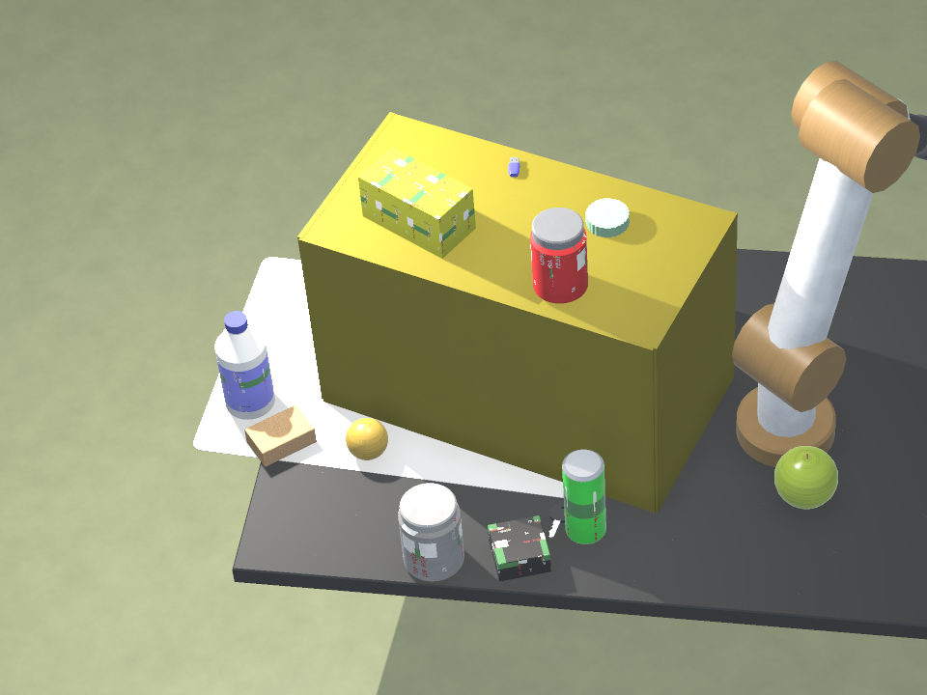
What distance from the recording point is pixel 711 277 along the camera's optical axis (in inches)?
129.92

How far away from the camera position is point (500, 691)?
405.2cm

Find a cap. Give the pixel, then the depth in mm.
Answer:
(607, 217), 3310 mm

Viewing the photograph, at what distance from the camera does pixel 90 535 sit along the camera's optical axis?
431.7 cm

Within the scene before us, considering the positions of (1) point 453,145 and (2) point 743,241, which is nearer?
(1) point 453,145

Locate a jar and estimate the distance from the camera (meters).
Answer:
(431, 532), 3.270 meters

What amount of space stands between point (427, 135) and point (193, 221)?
56.14 inches

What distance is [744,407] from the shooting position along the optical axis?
346.7cm

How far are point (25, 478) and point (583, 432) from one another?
54.78 inches

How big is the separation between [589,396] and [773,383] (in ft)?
0.796

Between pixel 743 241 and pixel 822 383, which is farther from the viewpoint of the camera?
pixel 743 241

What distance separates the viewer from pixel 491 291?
3.257 m

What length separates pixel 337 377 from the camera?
138.32 inches

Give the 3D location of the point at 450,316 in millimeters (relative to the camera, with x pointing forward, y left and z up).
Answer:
(3307, 16, 40)

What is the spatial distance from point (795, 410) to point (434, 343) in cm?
47.7

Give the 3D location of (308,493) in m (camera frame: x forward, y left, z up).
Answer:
(3.458, 0.205, -0.193)

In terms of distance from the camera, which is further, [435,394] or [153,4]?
[153,4]

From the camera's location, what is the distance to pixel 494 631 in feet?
13.555

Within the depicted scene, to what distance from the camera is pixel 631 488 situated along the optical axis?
3.386 meters
